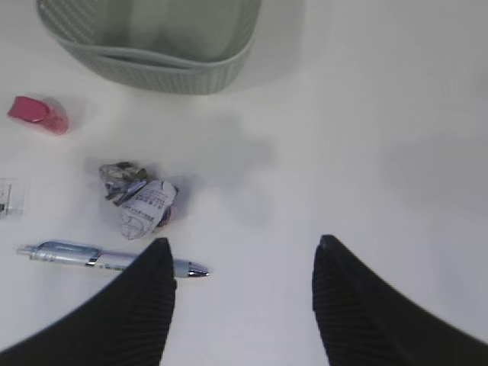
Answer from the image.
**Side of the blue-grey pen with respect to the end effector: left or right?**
Left

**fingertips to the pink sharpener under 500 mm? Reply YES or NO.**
YES

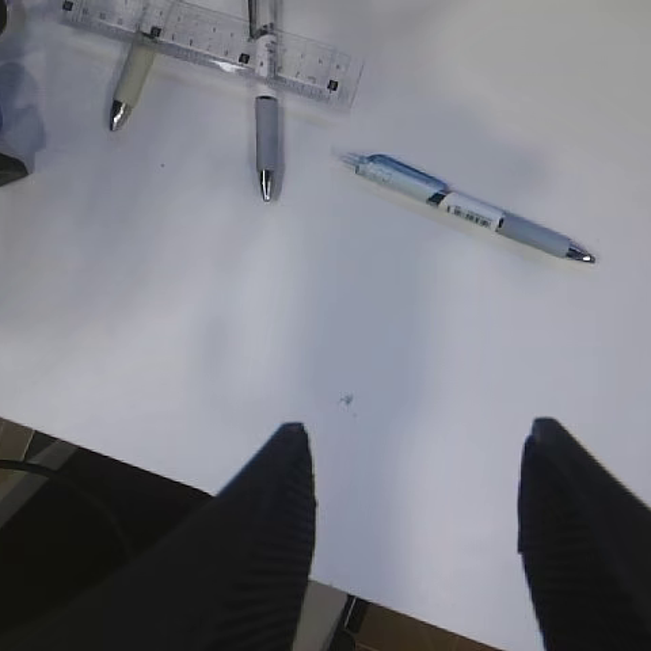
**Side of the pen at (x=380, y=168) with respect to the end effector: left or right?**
Left

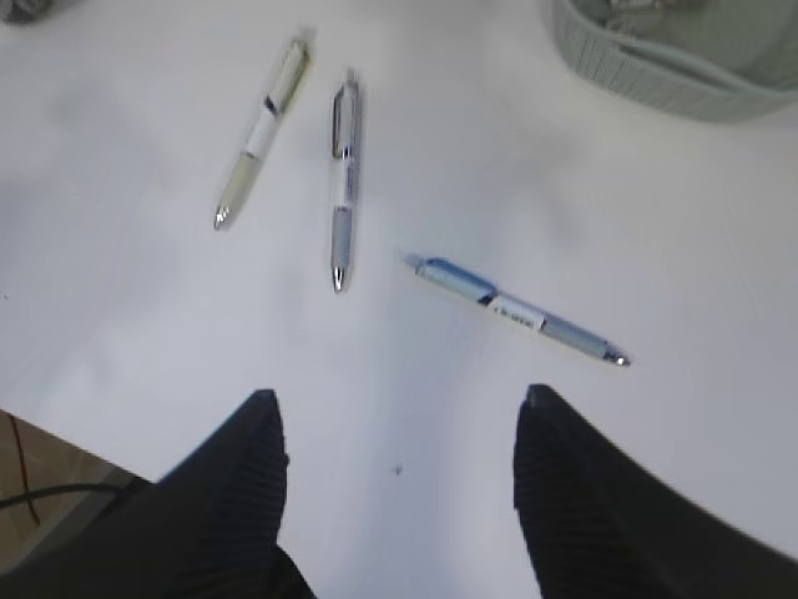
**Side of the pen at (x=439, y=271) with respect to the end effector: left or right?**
Right

